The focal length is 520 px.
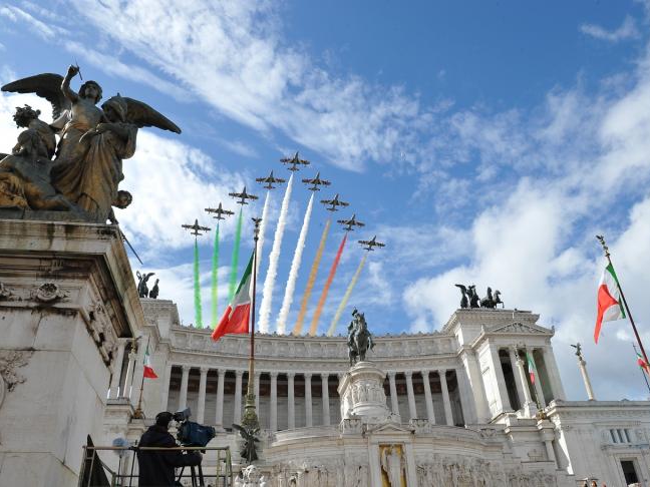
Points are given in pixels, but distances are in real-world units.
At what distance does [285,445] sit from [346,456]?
12.9 ft

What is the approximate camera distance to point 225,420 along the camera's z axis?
67997mm

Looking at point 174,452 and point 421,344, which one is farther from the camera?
point 421,344

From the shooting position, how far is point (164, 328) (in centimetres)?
6549

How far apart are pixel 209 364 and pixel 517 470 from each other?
41.9 meters

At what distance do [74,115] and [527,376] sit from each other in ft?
225

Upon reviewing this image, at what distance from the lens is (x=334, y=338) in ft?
245

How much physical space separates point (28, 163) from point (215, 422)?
63090 mm

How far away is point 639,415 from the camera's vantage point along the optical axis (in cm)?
5177

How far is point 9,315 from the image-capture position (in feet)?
20.7

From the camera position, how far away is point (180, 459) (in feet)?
20.8

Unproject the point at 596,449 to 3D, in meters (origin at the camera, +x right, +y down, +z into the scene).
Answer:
(25.17, 19.14, 48.77)

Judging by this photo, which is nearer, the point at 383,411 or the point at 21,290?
the point at 21,290

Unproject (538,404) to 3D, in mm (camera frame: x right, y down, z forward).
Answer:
(23836, 18021, 58731)

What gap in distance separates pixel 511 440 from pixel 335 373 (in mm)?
26854

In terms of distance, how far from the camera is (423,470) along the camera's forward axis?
30.7 meters

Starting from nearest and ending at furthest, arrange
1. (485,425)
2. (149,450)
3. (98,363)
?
(149,450) → (98,363) → (485,425)

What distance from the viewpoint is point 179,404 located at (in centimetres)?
6563

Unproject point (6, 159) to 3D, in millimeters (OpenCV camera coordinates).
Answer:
(-4587, -1205, 7487)

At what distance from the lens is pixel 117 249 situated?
711cm

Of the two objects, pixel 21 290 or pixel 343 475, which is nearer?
pixel 21 290

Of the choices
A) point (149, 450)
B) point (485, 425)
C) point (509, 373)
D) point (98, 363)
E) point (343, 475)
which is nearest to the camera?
point (149, 450)

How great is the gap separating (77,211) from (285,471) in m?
27.2
